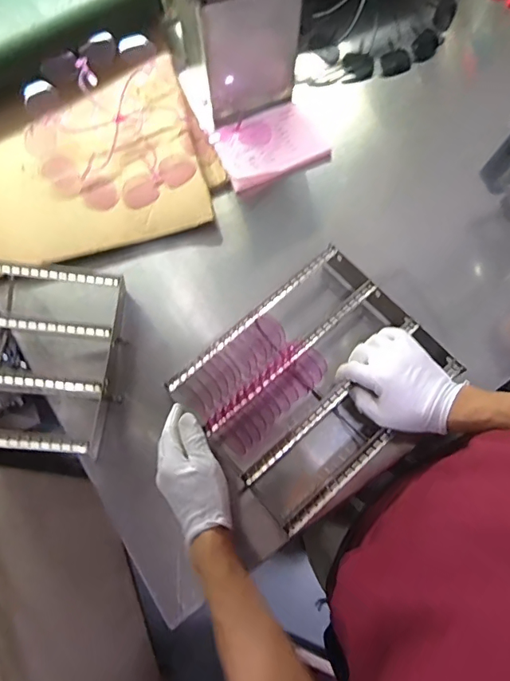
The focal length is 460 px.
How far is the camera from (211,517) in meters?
0.47

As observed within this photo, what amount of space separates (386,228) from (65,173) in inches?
40.10

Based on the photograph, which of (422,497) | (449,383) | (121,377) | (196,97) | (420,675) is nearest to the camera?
(420,675)

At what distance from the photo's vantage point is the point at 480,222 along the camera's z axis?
4.322 ft

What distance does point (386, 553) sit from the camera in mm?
391

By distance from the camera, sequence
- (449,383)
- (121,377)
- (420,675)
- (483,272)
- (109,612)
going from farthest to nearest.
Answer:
(483,272)
(109,612)
(121,377)
(449,383)
(420,675)

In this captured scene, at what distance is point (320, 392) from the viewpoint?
2.061 feet

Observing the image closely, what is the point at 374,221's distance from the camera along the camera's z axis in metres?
1.45

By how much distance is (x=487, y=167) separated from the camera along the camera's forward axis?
802 millimetres

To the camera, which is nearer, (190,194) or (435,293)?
(190,194)

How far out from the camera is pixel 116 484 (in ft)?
2.10

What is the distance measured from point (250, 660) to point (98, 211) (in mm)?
619

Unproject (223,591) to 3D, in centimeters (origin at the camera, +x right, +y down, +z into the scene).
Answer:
(-3.0, 23.5, 43.2)

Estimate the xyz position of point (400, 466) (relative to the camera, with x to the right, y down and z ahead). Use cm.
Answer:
(20.0, 17.3, 63.4)

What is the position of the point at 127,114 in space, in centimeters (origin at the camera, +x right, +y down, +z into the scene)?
(-20.6, -36.4, 74.2)

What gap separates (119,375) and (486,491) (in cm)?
49.0

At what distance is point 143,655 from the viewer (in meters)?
1.00

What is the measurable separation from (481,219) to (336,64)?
71.4cm

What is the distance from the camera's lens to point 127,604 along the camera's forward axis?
1.04 metres

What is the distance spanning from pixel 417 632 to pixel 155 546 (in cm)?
40.4

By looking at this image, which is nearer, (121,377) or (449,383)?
(449,383)

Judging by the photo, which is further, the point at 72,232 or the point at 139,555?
the point at 72,232

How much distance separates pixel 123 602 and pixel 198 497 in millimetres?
727
